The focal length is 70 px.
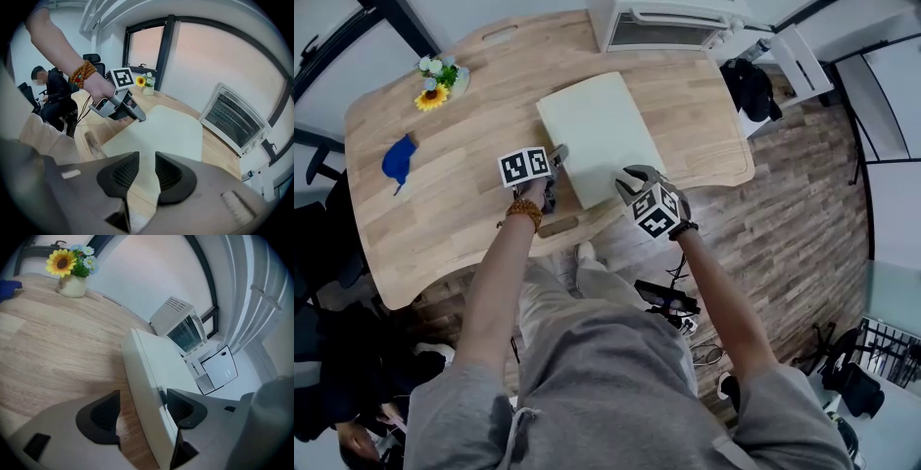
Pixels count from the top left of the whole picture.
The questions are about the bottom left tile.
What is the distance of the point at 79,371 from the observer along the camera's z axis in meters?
0.08

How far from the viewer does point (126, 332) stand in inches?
9.64

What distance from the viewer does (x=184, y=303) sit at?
0.33 meters

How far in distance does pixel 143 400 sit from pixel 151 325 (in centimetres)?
56.1

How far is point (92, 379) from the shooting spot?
0.307ft

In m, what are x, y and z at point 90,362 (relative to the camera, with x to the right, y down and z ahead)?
(-0.097, 0.017, 0.106)

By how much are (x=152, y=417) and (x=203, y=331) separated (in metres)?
0.49

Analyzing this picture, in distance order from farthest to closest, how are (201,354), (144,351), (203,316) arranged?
(201,354)
(203,316)
(144,351)

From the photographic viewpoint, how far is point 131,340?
0.426ft

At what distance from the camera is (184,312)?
1.045 feet

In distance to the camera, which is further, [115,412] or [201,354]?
[201,354]

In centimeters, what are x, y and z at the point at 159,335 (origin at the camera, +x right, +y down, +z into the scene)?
(7.2, -10.2, 41.7)

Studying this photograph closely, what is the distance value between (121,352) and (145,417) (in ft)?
0.47

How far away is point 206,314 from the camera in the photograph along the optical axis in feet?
3.40

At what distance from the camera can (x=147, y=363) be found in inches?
4.45

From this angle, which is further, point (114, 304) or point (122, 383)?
point (114, 304)

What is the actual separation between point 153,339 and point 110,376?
0.12 meters
